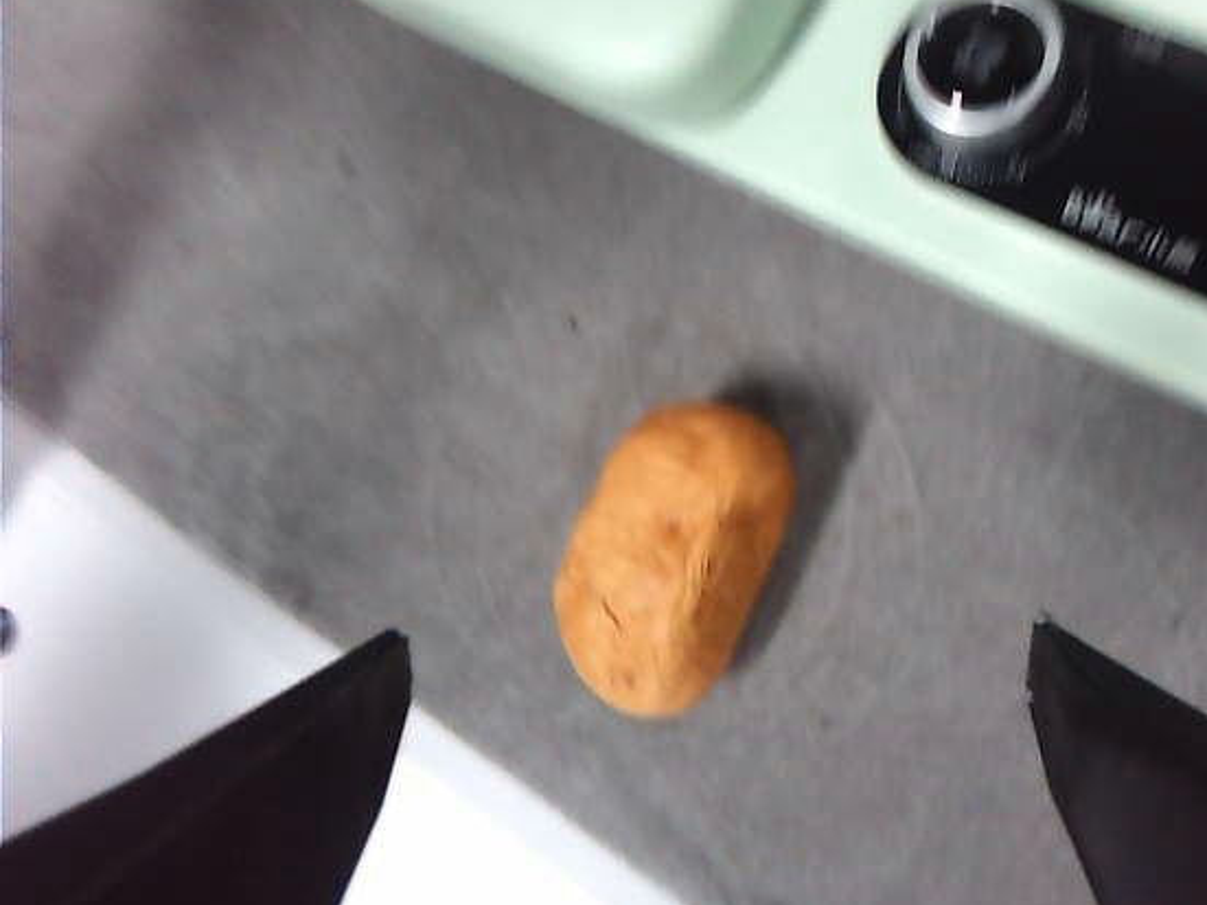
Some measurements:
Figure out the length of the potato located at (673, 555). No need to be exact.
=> I'd guess 9 centimeters.
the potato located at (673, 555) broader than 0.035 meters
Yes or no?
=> Yes
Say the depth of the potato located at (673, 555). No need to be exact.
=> It's about 26 centimeters away.
